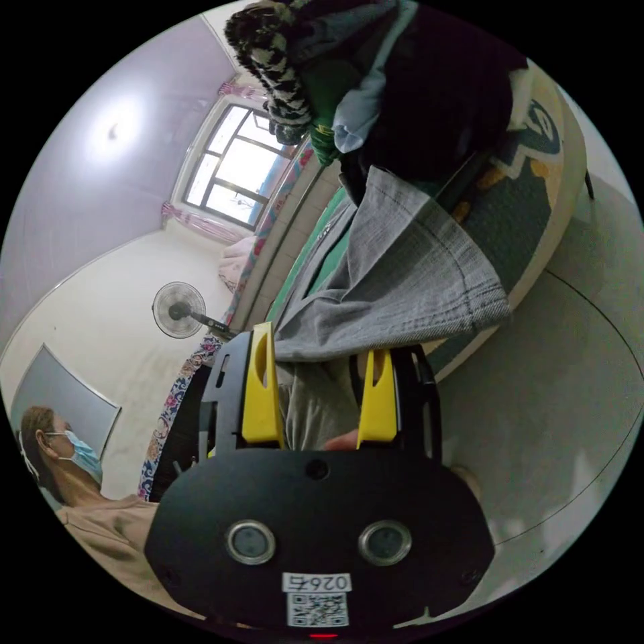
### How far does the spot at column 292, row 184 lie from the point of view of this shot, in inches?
It's roughly 51.3in from the lens.

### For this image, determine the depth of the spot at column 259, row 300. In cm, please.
Somewhere near 196.6cm.

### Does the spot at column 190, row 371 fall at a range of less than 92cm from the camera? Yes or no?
no

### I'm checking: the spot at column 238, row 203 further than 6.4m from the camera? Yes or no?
no

